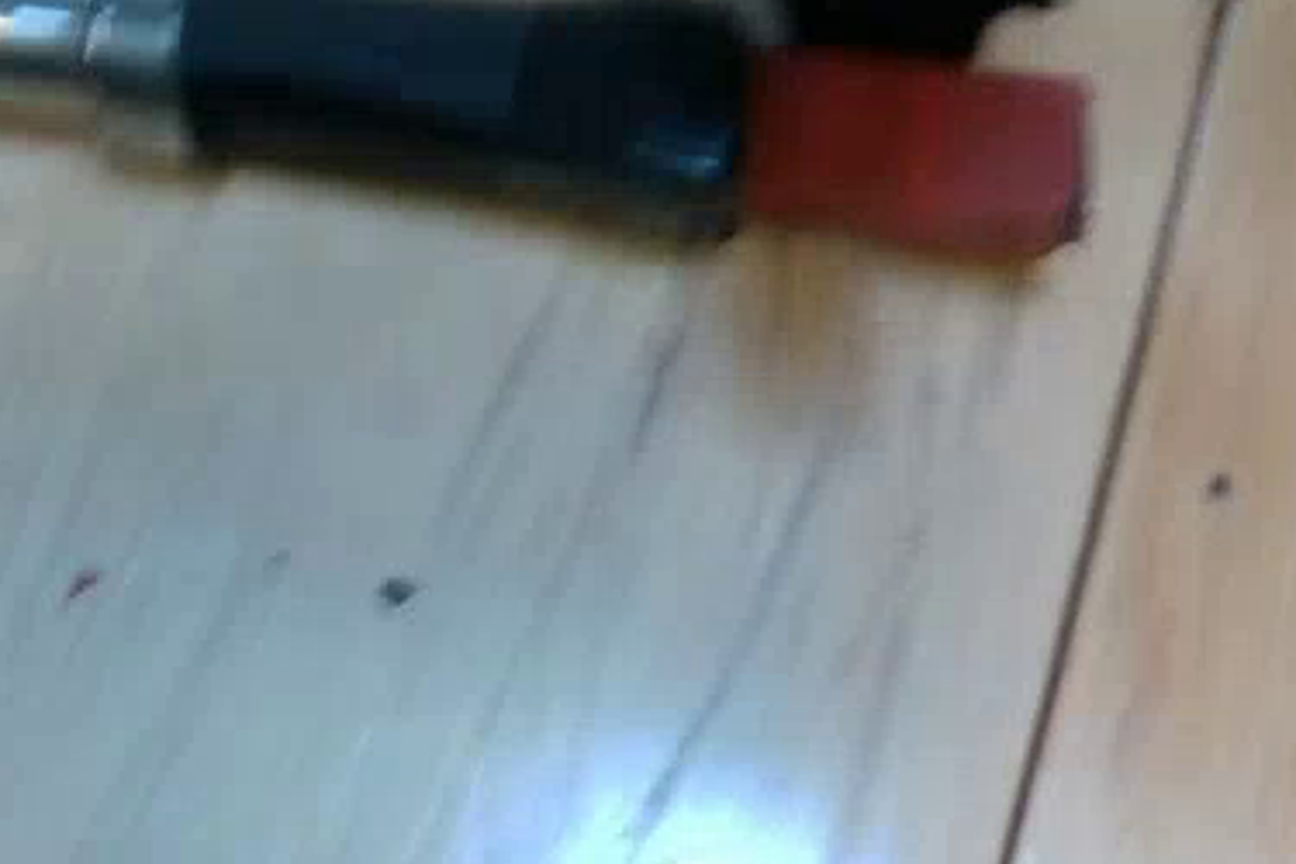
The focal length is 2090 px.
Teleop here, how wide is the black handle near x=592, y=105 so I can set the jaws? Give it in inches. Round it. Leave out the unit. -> 1
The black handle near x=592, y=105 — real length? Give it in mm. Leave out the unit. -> 72
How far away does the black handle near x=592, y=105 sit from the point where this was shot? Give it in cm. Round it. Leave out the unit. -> 27
